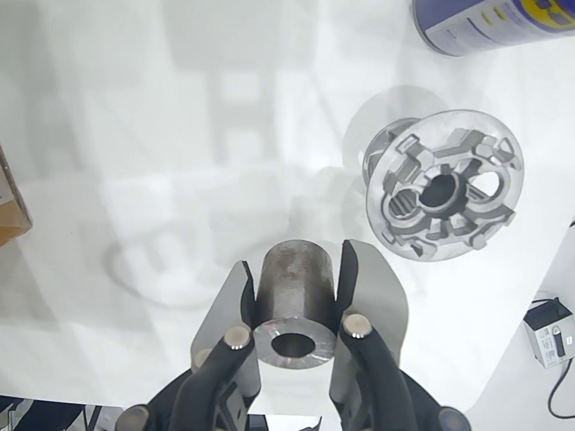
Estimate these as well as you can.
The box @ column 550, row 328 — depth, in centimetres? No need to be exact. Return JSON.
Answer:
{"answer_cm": 81}
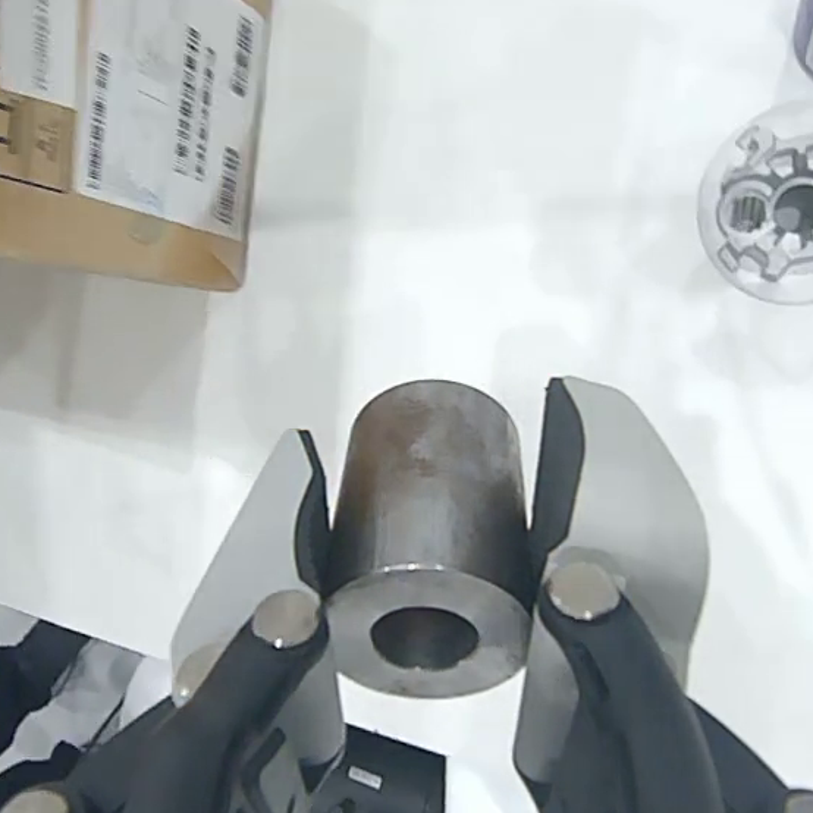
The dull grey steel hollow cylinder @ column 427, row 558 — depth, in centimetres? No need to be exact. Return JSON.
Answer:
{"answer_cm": 10}
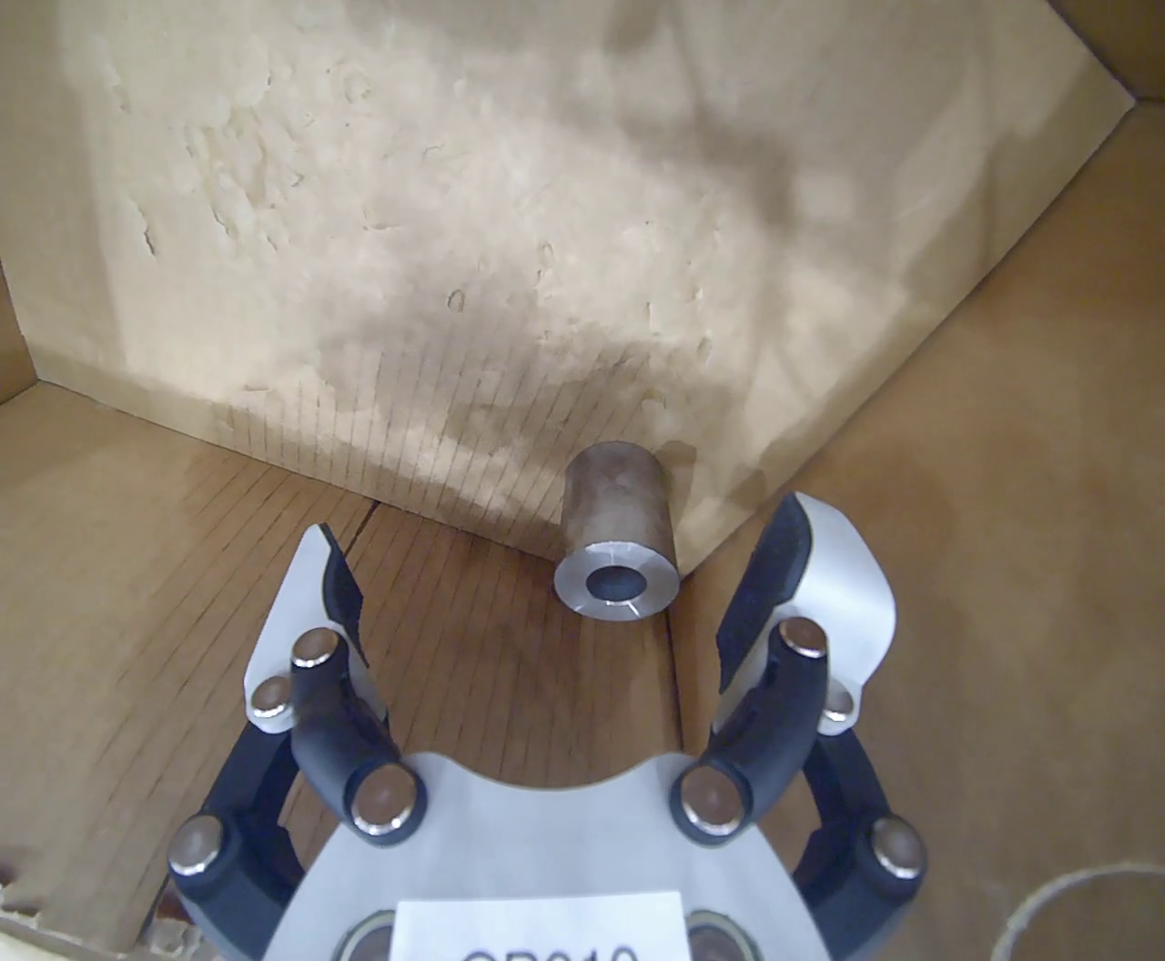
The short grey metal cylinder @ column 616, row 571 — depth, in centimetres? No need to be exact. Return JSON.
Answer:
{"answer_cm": 14}
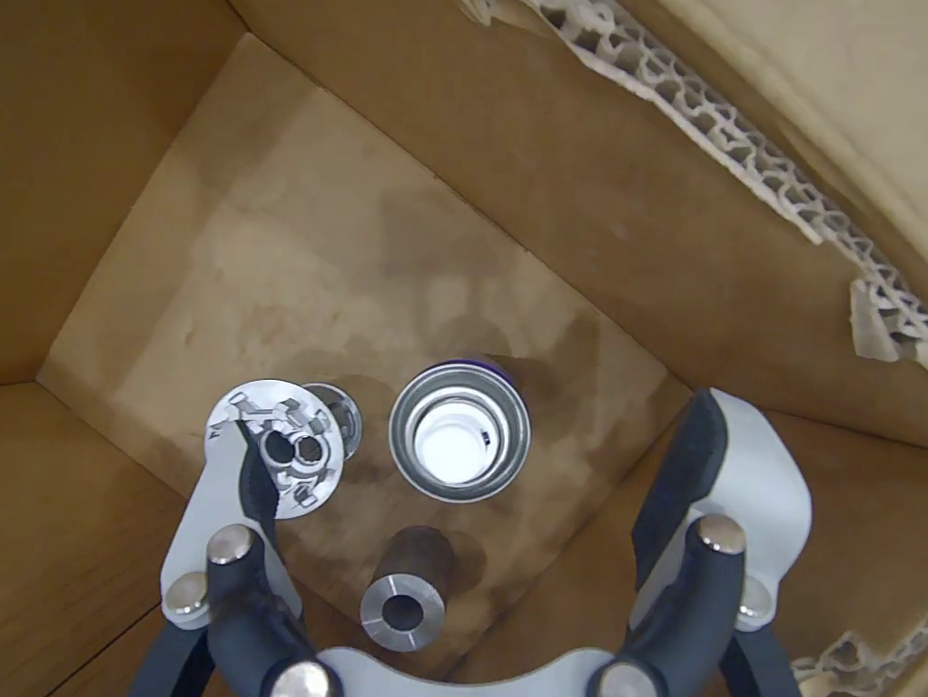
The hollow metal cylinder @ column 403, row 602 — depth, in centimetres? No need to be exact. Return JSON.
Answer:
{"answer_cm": 20}
